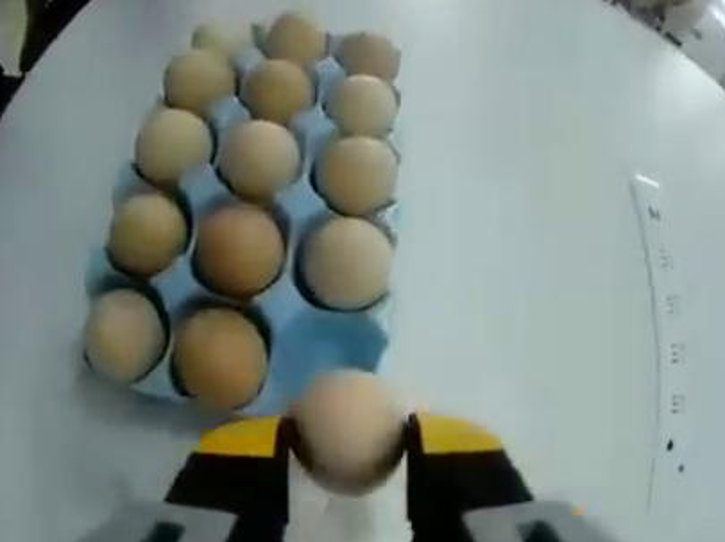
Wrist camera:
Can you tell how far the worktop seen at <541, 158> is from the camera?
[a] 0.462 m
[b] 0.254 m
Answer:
b
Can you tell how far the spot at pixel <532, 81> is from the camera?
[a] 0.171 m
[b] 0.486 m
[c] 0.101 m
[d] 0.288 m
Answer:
d
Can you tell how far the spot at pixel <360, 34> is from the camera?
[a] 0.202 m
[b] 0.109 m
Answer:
a
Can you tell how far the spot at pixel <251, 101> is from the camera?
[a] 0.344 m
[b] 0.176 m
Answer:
b
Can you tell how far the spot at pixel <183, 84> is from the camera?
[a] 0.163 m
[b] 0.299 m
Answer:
a
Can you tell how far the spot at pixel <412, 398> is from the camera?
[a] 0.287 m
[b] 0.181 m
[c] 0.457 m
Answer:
b
